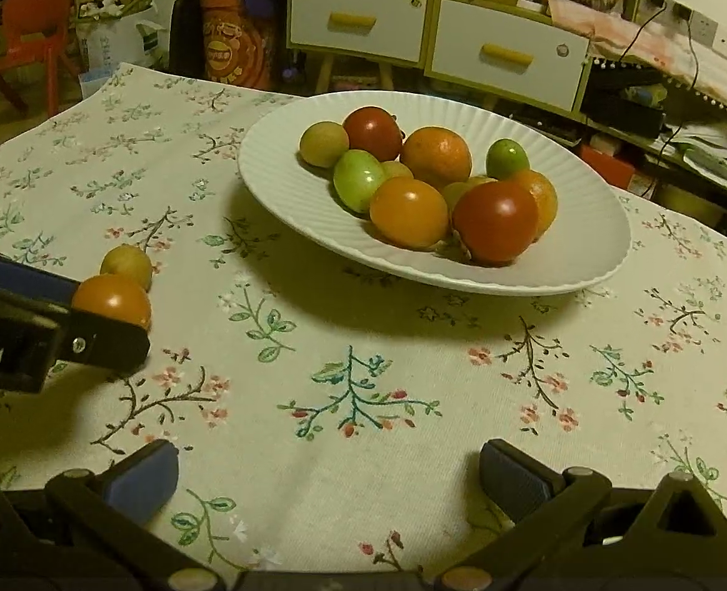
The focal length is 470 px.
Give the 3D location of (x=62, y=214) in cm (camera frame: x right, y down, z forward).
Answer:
(-18.3, -5.4, 24.1)

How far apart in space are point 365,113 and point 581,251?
0.138 metres

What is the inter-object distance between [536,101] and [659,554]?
1152 mm

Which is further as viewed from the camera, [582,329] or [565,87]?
[565,87]

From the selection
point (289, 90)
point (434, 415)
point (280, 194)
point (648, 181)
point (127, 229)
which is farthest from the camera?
point (289, 90)

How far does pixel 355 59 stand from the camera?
3.804ft

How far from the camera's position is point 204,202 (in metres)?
0.255

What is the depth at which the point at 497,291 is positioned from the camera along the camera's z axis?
0.160m

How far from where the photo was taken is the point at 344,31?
3.518ft

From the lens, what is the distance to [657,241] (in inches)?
11.25

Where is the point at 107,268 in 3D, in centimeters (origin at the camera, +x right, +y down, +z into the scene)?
(-11.3, -1.4, 18.3)

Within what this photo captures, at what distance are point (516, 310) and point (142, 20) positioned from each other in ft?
5.444

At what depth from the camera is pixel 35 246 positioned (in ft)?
0.716

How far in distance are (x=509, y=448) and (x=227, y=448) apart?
92mm

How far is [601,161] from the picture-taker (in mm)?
1028

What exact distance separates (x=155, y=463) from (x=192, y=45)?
1.505 metres

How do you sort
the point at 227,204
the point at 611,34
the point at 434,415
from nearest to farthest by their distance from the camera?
1. the point at 434,415
2. the point at 227,204
3. the point at 611,34

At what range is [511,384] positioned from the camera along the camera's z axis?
0.178m

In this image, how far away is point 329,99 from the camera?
11.34 inches

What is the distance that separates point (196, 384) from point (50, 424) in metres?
0.061

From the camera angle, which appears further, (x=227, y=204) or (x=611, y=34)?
(x=611, y=34)

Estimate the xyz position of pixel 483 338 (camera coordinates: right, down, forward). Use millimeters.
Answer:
(52, 18, 195)

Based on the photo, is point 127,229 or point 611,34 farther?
point 611,34
